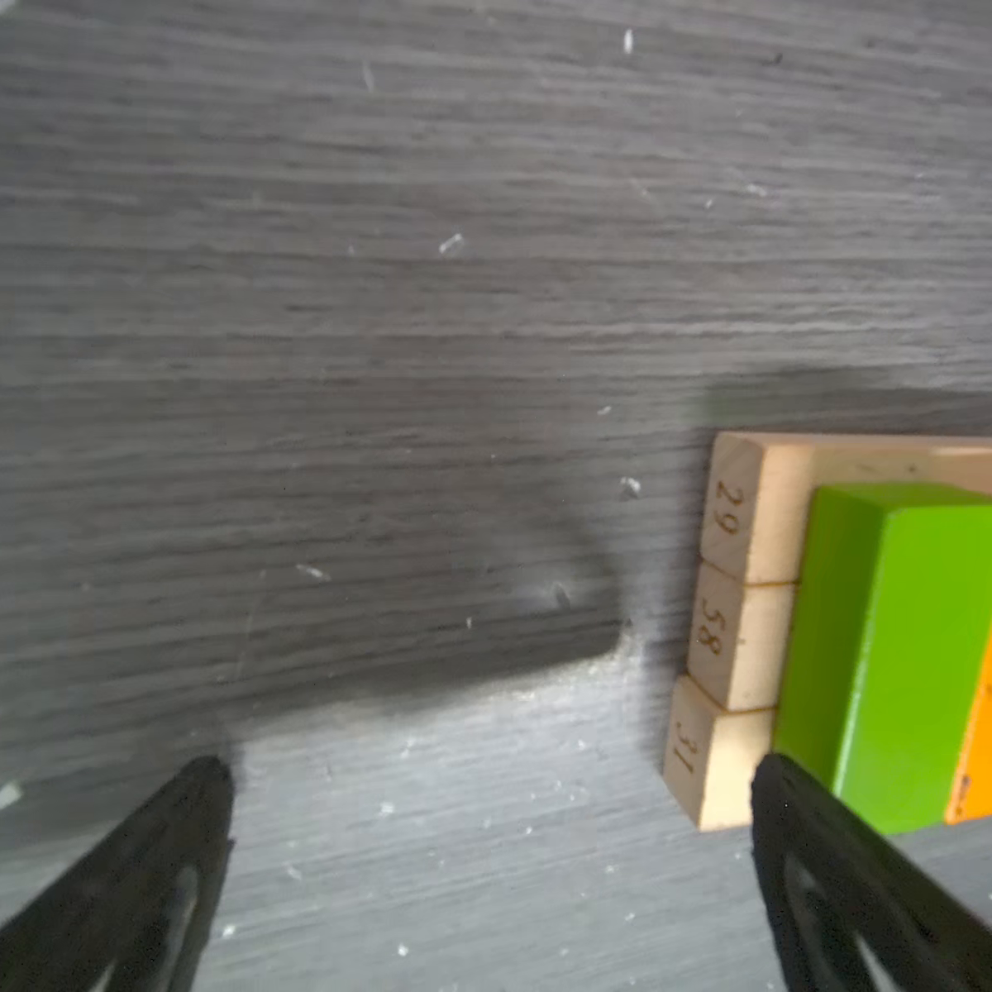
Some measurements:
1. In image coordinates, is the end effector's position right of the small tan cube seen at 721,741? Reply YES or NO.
NO
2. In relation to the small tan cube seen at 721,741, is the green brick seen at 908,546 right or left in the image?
right
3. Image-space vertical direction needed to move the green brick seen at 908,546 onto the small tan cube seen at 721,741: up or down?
down
